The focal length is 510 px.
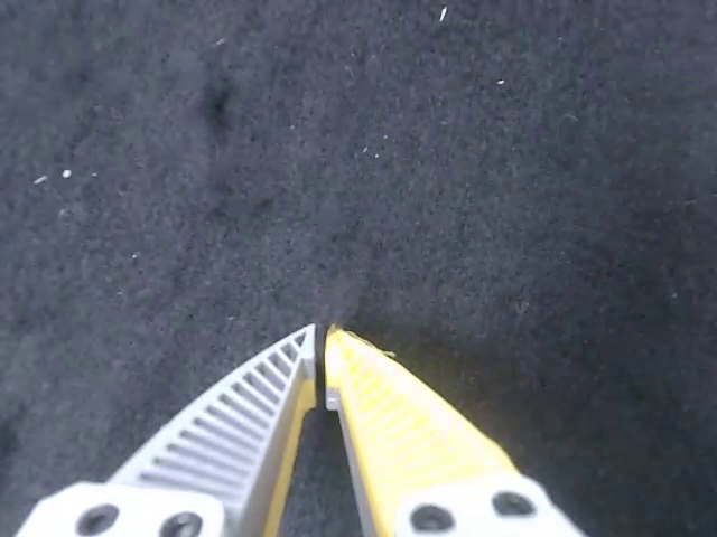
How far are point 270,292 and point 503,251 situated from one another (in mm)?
65

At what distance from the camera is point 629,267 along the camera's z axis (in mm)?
140

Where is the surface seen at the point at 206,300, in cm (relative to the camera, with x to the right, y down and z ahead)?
(-3.8, 1.0, 13.8)

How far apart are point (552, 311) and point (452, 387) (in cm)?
3.4

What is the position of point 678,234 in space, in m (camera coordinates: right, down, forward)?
(0.091, -0.008, 0.141)

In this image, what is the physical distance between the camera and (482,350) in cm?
13.8

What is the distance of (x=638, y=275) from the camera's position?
0.459 ft

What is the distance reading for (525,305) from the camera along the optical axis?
5.47 inches

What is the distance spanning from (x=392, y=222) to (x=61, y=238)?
0.298ft

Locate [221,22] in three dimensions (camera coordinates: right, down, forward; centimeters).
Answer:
(-3.6, -6.8, 14.5)

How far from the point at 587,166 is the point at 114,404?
0.472ft

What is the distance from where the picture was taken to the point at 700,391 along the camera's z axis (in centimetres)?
13.7

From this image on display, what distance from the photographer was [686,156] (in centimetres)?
14.2

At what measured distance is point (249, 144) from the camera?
142 mm

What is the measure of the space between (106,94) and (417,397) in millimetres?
118

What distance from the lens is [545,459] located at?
0.135 meters

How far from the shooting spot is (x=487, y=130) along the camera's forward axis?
0.143 m

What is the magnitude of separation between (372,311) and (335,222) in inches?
1.05
